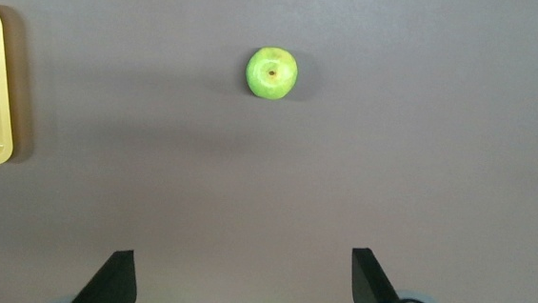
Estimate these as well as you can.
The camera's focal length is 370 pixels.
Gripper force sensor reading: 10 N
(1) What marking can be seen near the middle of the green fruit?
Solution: A small brownish spot
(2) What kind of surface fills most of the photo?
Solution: A plain, smooth grey surface
(3) Along the gripper's pointing direction, how far is the fingertip plane from the apple near (270,72)? Answer in a sentence.
Solution: Along the tool axis, the apple near (270,72) sits beyond the tool tip by 15.0 inches.
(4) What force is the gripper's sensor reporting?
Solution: The gripper's force sensor reads 10 N.
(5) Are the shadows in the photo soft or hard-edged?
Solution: Soft
(6) In the wrist camera image, what side-to-side and up-down translation aligns the tool tip with the apple near (270,72)? Answer in a sentence.
Solution: The sideways and vertical offset from the gripper's axis to the apple near (270,72) is 0.7 inches right and 3.4 inches up.
